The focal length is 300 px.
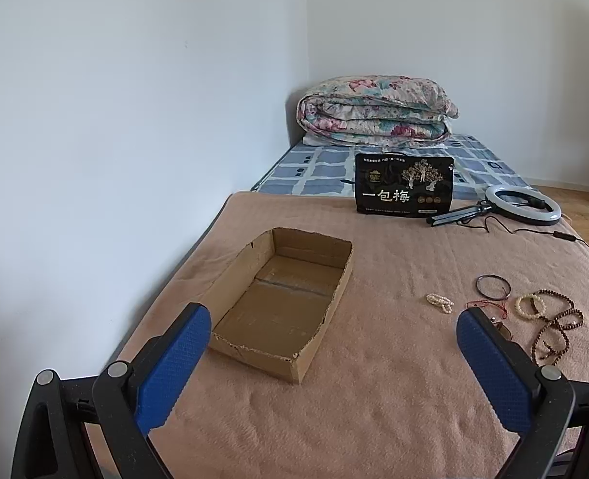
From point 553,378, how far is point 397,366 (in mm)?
331

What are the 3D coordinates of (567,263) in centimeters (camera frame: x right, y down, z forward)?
(59.1, 6.5, 44.5)

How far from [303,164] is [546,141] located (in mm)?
1713

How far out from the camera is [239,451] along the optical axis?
0.900 feet

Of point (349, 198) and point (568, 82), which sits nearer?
point (349, 198)

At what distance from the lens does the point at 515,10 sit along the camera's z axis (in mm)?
1017

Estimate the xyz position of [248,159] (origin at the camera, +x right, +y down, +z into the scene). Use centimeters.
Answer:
(-15.2, -25.2, 92.4)

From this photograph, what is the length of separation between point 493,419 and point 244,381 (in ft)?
1.053

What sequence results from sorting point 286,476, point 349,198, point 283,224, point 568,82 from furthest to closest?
1. point 568,82
2. point 349,198
3. point 283,224
4. point 286,476

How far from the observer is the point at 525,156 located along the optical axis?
59.09 inches

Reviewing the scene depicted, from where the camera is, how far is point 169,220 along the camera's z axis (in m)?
0.570

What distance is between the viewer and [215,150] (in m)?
0.719

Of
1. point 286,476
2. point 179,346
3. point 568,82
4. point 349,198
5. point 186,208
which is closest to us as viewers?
point 179,346

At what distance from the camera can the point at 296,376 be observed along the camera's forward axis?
0.337m

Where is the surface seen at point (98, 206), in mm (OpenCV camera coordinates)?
(-301, -44, 382)

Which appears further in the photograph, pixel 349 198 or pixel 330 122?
pixel 330 122

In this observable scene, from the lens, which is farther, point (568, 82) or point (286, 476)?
point (568, 82)

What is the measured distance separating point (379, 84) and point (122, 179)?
1.133 metres

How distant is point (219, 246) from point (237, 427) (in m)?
0.404

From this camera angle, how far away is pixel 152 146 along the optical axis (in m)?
0.490

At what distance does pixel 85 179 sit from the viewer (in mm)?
348

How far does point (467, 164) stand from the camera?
3.508 ft

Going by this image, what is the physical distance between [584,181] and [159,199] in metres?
2.604
